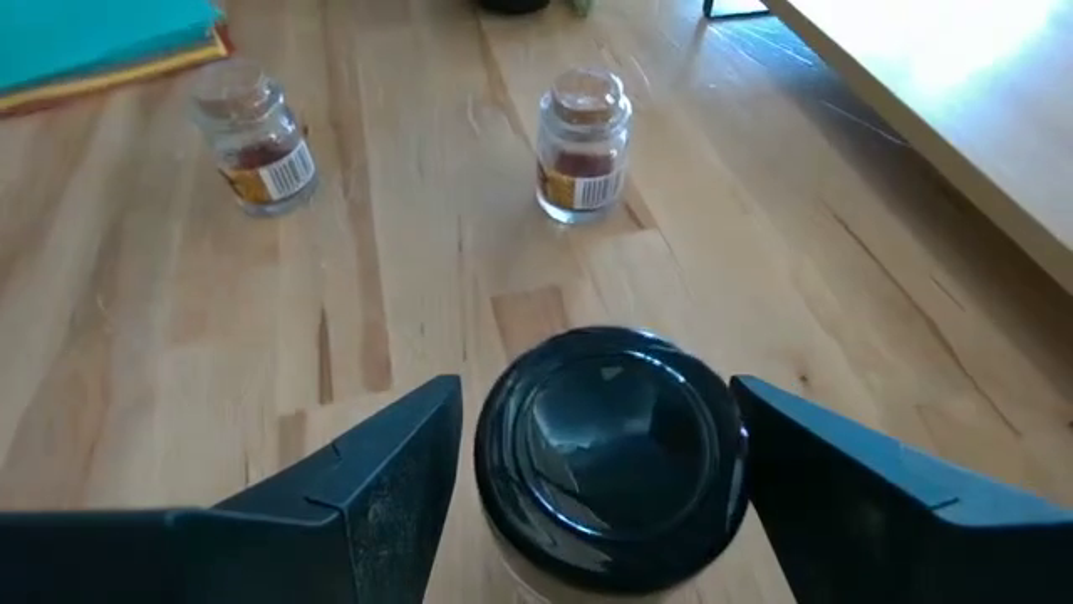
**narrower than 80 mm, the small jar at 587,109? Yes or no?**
yes

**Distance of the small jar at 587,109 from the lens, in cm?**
approx. 22.1 cm

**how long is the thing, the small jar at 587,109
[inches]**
approx. 2.6 in

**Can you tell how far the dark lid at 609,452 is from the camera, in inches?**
approx. 3.3 in

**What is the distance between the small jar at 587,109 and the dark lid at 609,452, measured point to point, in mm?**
approx. 170 mm

